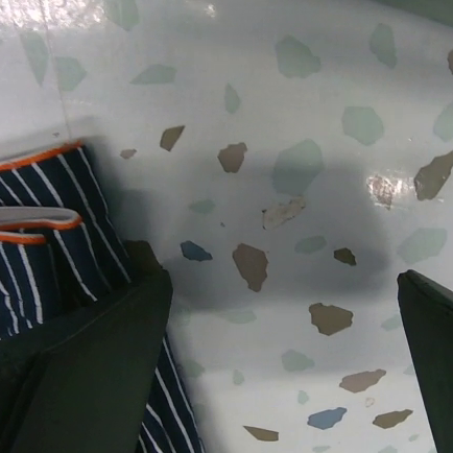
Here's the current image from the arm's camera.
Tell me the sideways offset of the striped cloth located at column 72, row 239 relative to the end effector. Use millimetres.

left: 58

